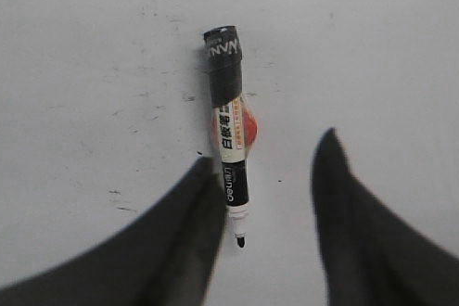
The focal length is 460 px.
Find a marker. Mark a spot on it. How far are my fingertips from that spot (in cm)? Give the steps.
Where the fingertips would meet: pixel (268, 217), depth: about 11.6 cm
Marker: pixel (234, 123), depth: about 27.2 cm
Forward = object depth - fingertip depth = 27.2 - 11.6 = 15.6 cm
Right of the fingertips: about -2.1 cm
Down from the fingertips: about -1.1 cm
Straight-line distance = sqrt(forward^2 + right^2 + down^2) = sqrt(15.6^2 + (-2.1)^2 + (-1.1)^2) = 15.8 cm
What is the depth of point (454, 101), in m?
0.30
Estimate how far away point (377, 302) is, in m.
0.06
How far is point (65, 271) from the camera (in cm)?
6.1
